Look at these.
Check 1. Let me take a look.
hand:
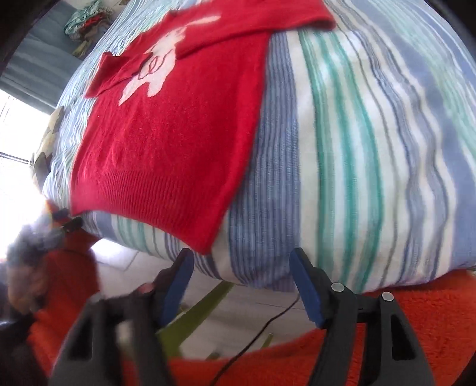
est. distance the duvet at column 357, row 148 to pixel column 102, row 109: 36.4 centimeters
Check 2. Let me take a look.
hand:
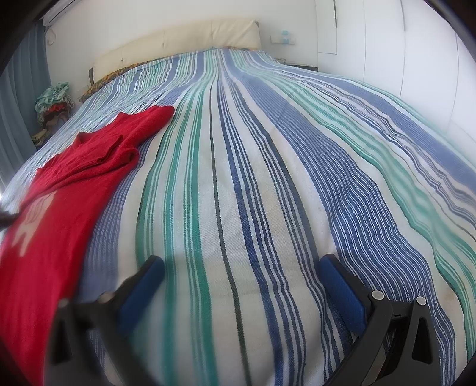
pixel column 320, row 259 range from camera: 9.0 centimeters
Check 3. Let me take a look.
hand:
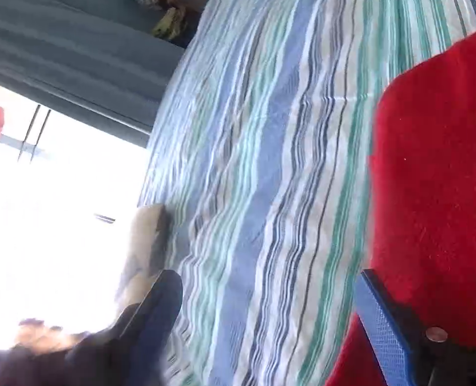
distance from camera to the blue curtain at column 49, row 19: 130.5 centimeters
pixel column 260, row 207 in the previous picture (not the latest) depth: 11.1 centimeters
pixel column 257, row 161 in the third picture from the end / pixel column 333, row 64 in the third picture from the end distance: 11.8 centimeters
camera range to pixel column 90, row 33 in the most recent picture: 143.8 centimeters
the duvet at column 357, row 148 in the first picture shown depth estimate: 9.9 centimeters
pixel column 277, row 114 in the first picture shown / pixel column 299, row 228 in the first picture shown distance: 8.1 centimeters
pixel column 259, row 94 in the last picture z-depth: 37.1 centimeters
